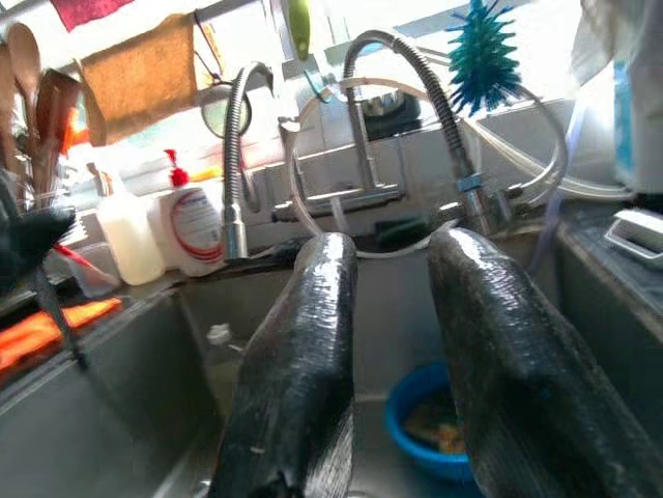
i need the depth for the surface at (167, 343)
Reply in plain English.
Approximately 56.6 centimetres.

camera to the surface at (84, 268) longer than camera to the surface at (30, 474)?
yes

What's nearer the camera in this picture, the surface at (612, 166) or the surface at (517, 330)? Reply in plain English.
The surface at (517, 330) is in front.

